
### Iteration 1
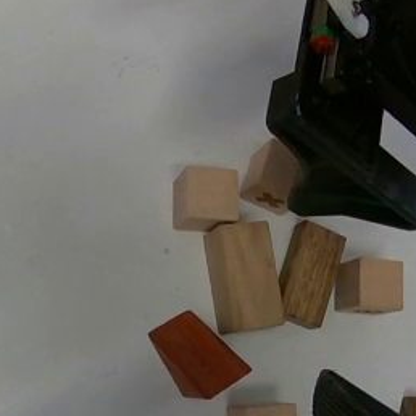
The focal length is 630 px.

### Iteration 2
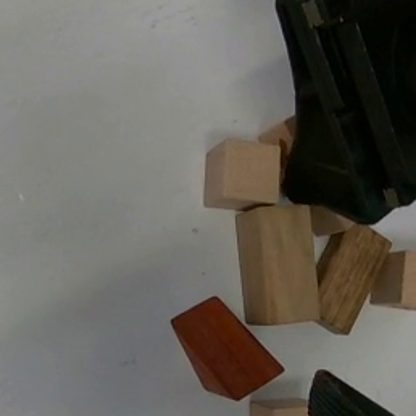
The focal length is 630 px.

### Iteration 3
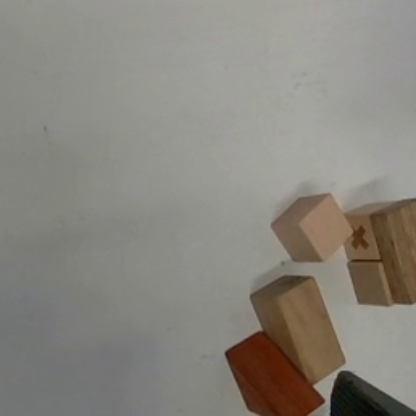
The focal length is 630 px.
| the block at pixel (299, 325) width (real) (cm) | 3.6 |
